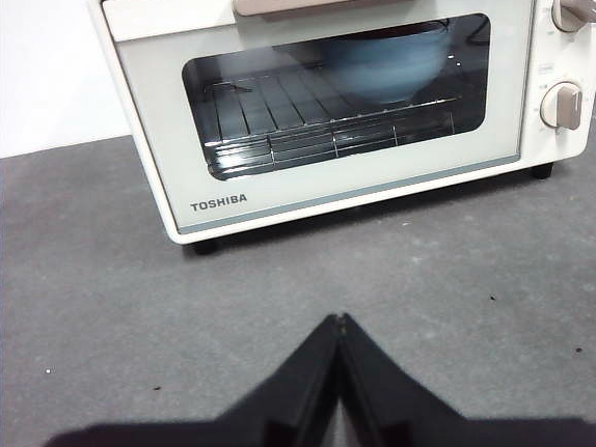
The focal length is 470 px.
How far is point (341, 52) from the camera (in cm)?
33.2
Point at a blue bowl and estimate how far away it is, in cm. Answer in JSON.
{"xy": [384, 63], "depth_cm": 34.4}
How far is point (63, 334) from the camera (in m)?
0.334
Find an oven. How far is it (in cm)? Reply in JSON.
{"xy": [342, 98], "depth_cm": 35.0}
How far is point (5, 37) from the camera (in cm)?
62.9
